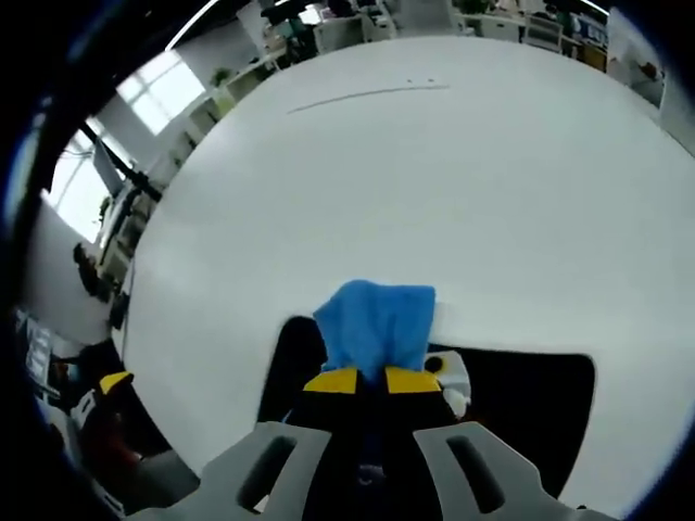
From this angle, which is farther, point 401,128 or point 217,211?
point 217,211

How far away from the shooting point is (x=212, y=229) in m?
0.262

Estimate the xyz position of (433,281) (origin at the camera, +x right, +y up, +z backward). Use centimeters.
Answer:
(5.0, -1.1, -14.7)

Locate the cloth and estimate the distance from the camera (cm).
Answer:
(375, 326), 10.8 cm

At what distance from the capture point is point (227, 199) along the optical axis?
282 mm

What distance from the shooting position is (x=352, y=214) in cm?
19.3

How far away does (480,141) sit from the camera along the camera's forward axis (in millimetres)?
188

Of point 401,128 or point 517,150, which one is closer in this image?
point 517,150

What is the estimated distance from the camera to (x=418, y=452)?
50mm

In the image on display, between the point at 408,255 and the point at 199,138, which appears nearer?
the point at 408,255

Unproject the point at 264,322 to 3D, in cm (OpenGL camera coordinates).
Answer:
(-7.9, -4.8, -17.4)

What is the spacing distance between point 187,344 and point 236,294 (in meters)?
0.098

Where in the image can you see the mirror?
[521,402]

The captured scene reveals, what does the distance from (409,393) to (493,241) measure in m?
0.122

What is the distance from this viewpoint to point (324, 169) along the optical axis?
0.765 ft

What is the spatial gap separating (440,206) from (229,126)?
25.35 inches

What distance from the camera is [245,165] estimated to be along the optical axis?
0.309 m

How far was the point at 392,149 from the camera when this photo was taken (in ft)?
0.709

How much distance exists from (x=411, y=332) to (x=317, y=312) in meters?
0.053
